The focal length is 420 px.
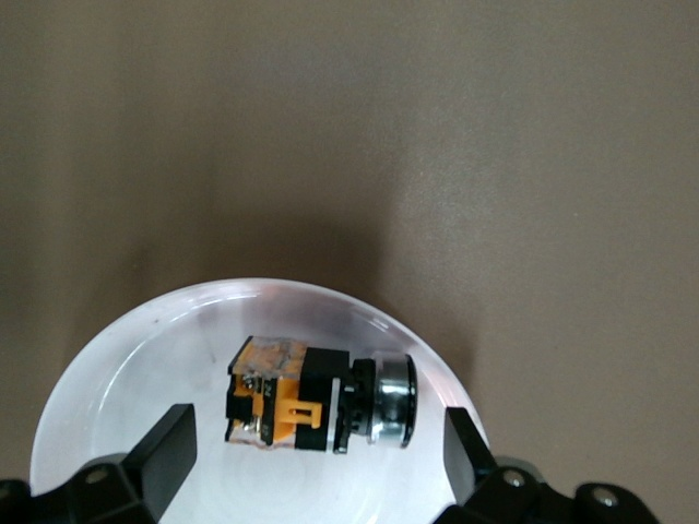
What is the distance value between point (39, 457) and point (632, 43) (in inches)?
10.99

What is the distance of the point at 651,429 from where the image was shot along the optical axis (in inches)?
7.15

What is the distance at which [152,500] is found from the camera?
0.115 metres

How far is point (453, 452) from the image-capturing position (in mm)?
136

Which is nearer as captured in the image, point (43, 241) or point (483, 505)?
point (483, 505)

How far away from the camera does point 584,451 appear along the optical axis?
0.183 metres

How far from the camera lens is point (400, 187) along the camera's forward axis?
0.165 meters

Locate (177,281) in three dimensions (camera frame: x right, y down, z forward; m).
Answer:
(-0.071, 0.007, 0.171)

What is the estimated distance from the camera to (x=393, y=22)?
15.5 centimetres

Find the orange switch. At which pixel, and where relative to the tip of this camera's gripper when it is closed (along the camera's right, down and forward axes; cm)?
(317,399), offset (-0.1, -1.5, -2.5)

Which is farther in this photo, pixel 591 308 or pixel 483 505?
pixel 591 308

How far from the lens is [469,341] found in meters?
0.175

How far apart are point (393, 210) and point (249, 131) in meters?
0.063

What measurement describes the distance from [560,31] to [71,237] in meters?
0.205

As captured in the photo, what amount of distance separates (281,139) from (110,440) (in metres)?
0.143

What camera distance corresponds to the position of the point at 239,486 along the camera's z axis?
0.590ft

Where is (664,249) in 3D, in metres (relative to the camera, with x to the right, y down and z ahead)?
(0.126, -0.006, 0.169)
